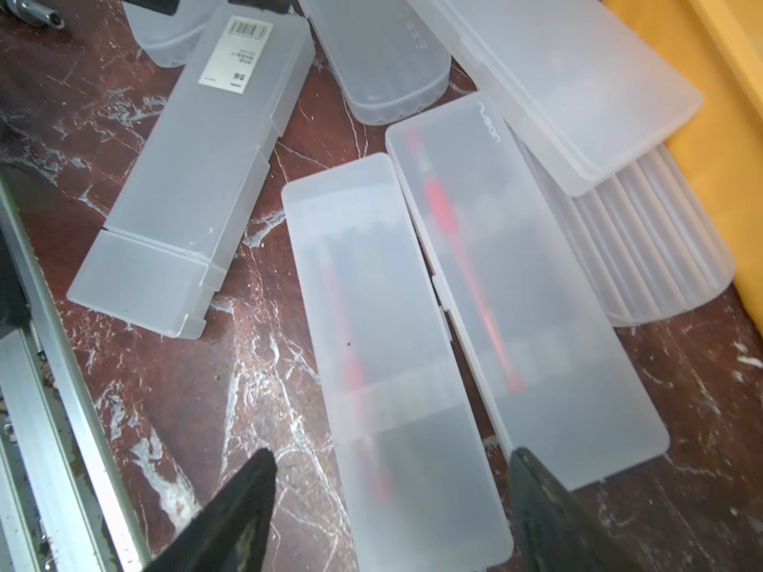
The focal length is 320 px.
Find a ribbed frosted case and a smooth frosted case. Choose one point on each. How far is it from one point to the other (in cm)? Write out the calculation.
Ribbed frosted case: at (657, 258), depth ≈ 16.8 cm
Smooth frosted case: at (558, 74), depth ≈ 17.4 cm
Gap across the image ≈ 10.5 cm
Depth gap = 17.4 - 16.8 = 0.6 cm
Straight-line distance = √(gap across the image² + depth gap²) = √(10.5² + 0.6²) = 10.5 cm
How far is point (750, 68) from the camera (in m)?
0.14
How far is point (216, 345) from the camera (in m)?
0.19
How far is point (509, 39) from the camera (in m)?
0.18
